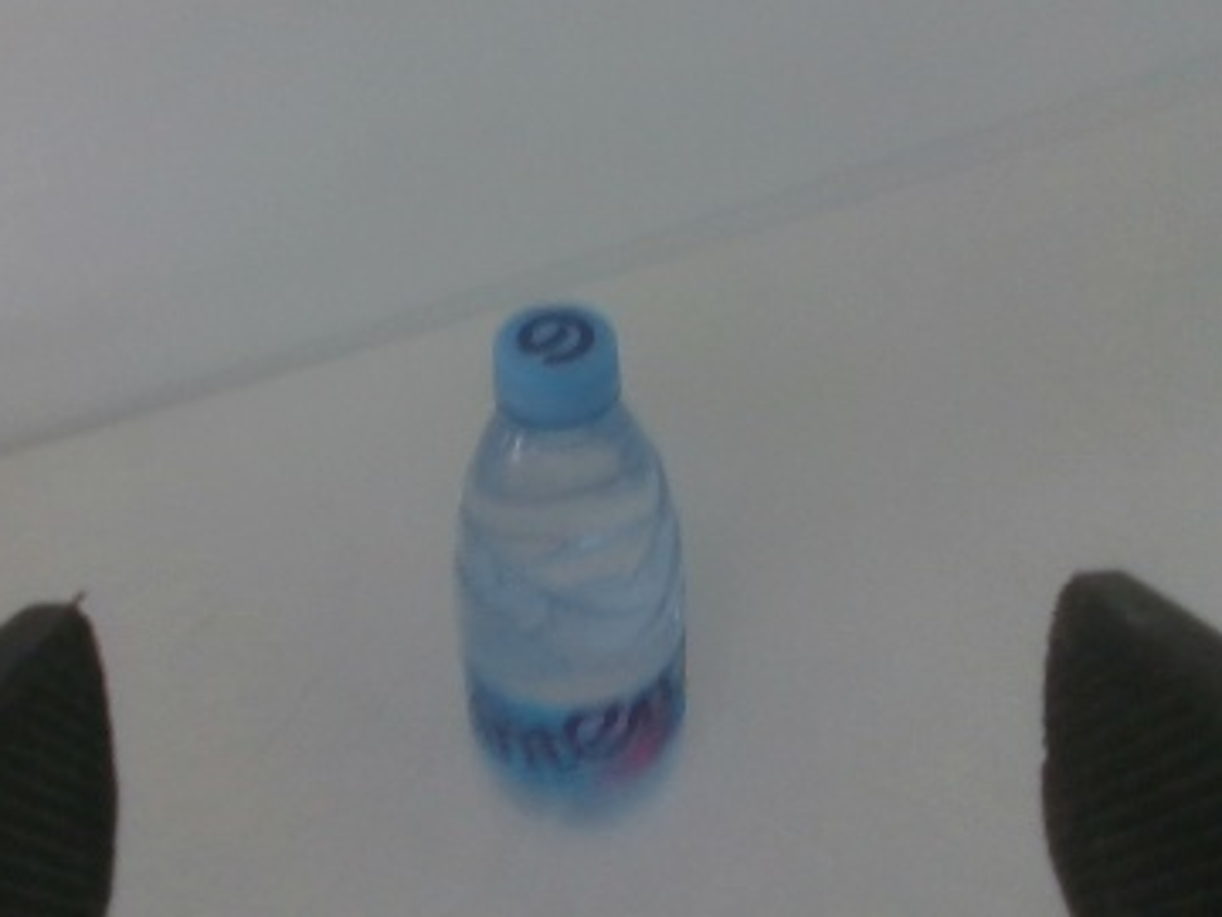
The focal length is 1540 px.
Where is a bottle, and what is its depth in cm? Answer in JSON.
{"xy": [571, 596], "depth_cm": 41.4}
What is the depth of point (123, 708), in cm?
51.5
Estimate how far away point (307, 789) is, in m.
0.486
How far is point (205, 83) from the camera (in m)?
0.550
